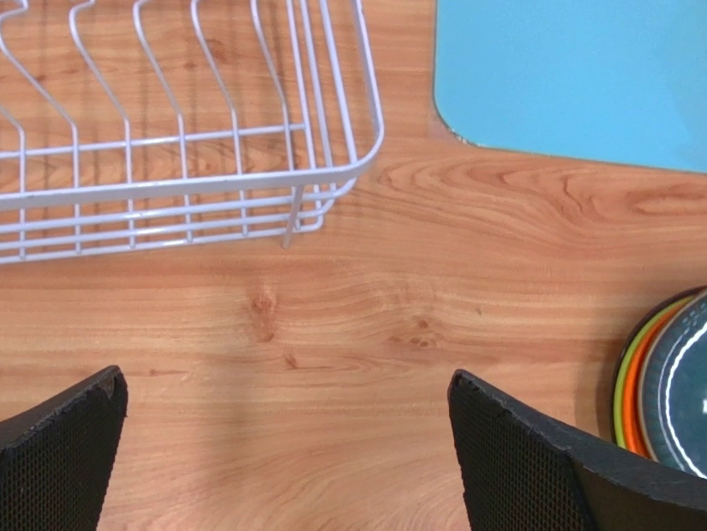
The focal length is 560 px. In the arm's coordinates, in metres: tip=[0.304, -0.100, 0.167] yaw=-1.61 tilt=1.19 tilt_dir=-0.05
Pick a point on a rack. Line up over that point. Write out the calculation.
Rack: pixel (212, 184)
Going straight down, the gripper lands at: (276, 439)
Gap right in the picture: about -0.028 m
Gap up in the picture: about 0.085 m
Picture right, in the arm's axes = (cos(yaw), sin(yaw)) = (cos(-1.61), sin(-1.61)) = (-0.039, -0.999)
Picture up, in the arm's axes = (-sin(yaw), cos(yaw)) = (0.999, -0.039)
Move = gap right * picture right + gap up * picture up = -0.028 * (-0.039, -0.999) + 0.085 * (0.999, -0.039) = (0.086, 0.025) m
Goal = tip + move = (0.304, -0.100) + (0.086, 0.025) = (0.390, -0.075) m
Length of the move = sqrt(0.086^2 + 0.025^2) = 0.090 m
Lined up to begin with (within 0.02 m)? 0.090 >= 0.02, so no
